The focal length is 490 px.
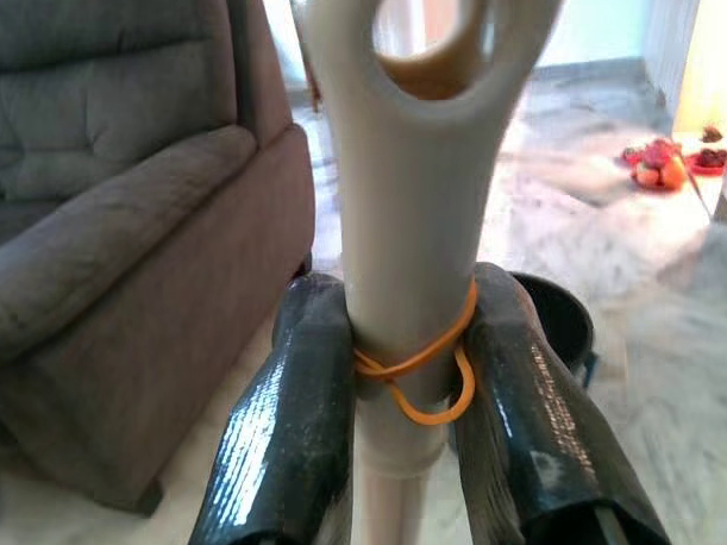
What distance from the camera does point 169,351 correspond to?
91.2 centimetres

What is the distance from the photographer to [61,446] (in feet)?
2.820

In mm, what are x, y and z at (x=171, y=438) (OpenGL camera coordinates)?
(-379, -329, -963)

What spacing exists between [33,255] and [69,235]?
0.213ft

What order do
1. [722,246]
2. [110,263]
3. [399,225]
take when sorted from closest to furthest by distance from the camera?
[399,225] < [110,263] < [722,246]

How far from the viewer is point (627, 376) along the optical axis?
104.7 cm

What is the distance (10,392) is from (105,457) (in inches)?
7.54

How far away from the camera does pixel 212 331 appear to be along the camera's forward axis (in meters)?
1.021

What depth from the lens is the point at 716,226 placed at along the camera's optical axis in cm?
144.2

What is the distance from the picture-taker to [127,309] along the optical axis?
0.848 meters

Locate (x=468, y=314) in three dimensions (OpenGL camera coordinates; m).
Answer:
(0.017, -0.007, -0.077)

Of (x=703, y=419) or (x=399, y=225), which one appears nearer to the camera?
(x=399, y=225)

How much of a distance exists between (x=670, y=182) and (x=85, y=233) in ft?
5.667

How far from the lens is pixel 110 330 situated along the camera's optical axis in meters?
0.837

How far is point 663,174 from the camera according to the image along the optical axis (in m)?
1.630

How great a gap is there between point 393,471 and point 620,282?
1.387 m

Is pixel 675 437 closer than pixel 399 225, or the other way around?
pixel 399 225

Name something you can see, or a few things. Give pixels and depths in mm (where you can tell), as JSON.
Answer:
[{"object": "smooth cream plastic broom handle", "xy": [411, 224], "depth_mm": 64}, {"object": "orange rubber band", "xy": [469, 382]}]
